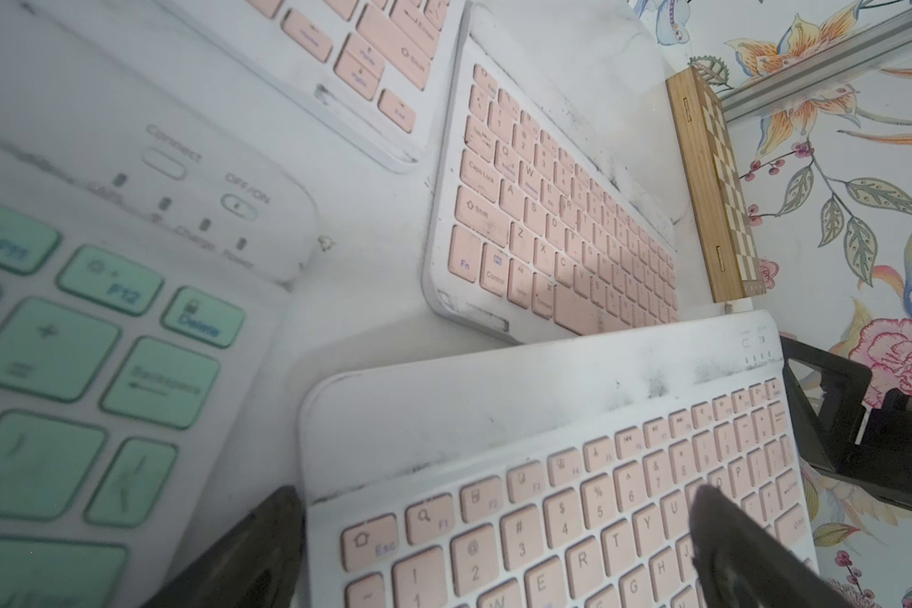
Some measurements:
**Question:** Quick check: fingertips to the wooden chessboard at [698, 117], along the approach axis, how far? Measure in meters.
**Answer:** Roughly 0.391 m

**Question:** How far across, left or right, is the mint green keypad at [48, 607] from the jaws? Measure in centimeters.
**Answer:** 7.5 cm to the left

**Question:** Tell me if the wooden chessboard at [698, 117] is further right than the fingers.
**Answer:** Yes

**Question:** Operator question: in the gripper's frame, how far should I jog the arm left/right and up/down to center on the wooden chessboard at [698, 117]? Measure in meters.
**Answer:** 0.213 m to the right / 0.049 m up

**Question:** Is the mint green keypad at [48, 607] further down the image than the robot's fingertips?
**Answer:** Yes

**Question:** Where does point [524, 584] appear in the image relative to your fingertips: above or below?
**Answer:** Below

